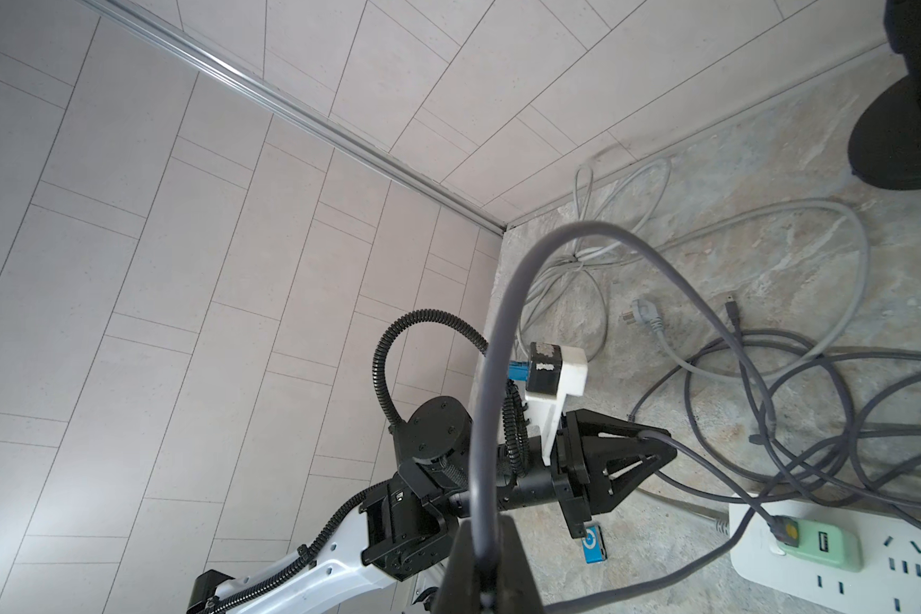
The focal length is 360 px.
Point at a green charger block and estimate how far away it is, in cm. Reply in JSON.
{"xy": [831, 546], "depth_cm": 26.9}
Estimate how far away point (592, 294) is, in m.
0.624
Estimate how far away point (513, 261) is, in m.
0.859
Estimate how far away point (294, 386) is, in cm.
72.4
